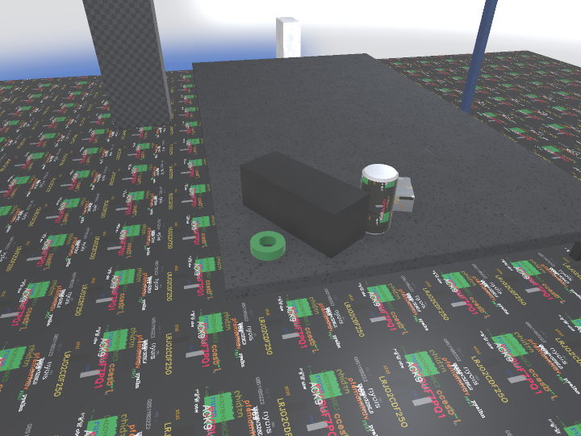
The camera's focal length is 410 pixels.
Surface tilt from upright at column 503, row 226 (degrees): 90
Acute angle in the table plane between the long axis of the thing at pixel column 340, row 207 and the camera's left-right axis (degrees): 46
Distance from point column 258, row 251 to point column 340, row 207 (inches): 6.3
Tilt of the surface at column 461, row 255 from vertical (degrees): 1
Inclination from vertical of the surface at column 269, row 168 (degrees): 90
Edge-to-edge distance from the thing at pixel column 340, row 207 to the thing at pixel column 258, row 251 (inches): 1.2
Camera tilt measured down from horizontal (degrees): 34
